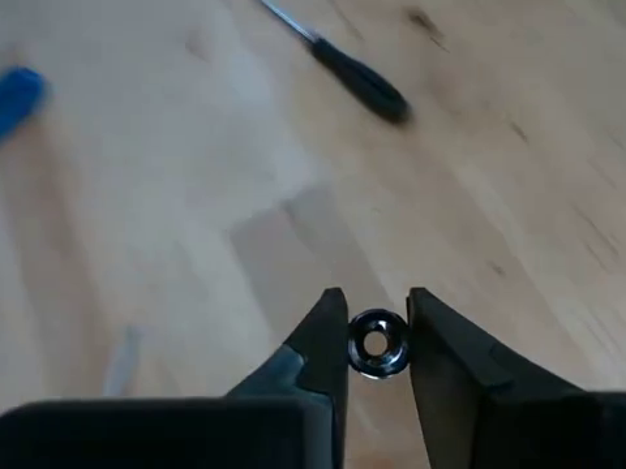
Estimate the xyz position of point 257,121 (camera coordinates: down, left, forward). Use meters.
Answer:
(-0.048, 0.023, 0.181)

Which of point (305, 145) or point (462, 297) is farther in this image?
point (305, 145)

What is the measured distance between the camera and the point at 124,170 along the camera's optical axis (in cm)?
19.0

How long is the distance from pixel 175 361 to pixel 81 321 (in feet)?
0.15

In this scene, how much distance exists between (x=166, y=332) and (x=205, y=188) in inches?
2.34

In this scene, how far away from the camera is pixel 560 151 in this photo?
0.15m

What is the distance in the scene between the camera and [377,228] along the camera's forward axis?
0.512ft

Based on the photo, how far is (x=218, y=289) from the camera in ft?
0.54

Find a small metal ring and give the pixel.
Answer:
(373, 341)

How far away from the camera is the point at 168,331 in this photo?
163 millimetres

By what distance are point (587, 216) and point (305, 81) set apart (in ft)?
0.40

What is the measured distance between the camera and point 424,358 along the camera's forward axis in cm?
8.1

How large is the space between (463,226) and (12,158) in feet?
0.68

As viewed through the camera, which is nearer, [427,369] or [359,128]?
[427,369]

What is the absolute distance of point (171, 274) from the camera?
0.559 feet

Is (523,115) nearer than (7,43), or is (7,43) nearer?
(523,115)

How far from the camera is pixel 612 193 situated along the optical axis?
140mm

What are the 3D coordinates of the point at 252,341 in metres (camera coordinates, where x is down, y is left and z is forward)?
(0.039, 0.022, 0.155)
